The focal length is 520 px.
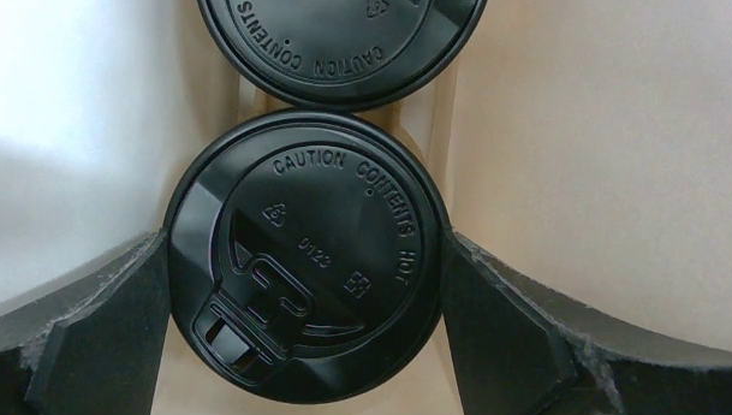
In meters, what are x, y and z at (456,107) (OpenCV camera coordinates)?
(0.029, -0.033, 0.171)

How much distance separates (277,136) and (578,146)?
0.09m

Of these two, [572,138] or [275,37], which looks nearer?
[275,37]

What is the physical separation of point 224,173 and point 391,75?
4.5cm

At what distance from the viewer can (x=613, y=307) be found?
15.0 cm

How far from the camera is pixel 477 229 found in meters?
0.18

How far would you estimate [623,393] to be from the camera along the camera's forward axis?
0.07 m

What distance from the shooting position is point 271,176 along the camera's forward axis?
118 mm

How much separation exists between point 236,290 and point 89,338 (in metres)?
0.04

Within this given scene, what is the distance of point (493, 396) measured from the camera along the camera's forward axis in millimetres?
108

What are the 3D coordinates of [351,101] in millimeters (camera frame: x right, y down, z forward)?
(-4, -25, 120)

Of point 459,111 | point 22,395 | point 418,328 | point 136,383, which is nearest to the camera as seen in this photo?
point 22,395

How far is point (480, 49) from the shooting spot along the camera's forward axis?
16.1 centimetres

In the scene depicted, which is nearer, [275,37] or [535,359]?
[535,359]

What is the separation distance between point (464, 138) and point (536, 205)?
0.03 metres

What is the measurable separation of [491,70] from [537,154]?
2.9 centimetres

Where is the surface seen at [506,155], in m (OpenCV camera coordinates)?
(0.042, -0.016, 0.163)

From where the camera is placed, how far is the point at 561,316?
9.1 cm

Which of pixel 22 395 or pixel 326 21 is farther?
pixel 326 21

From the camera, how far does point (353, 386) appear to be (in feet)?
0.43

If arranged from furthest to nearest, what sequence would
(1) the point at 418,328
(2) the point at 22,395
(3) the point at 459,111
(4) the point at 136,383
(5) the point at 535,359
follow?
(3) the point at 459,111 > (1) the point at 418,328 > (4) the point at 136,383 > (5) the point at 535,359 > (2) the point at 22,395

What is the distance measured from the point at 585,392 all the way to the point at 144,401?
0.304ft

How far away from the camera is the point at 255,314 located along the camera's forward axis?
4.93 inches
